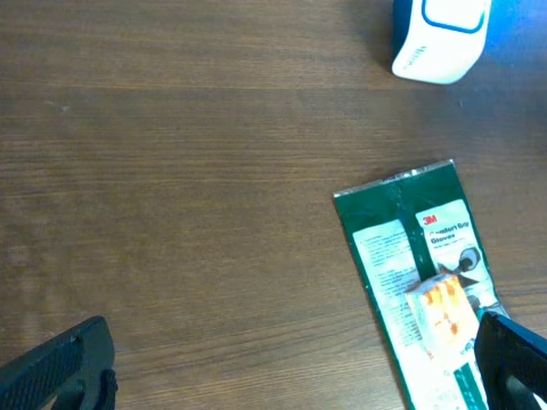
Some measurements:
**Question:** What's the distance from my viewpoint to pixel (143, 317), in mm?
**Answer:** Its depth is about 324 mm.

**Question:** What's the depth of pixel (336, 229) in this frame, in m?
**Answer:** It's 0.371 m away.

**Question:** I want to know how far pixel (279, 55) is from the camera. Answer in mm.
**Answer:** The camera is 410 mm from pixel (279, 55).

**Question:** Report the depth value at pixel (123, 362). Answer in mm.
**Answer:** Maybe 313 mm.

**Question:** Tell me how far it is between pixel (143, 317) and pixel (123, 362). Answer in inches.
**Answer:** Close to 1.5 in.

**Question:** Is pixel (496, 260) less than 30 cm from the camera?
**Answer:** no

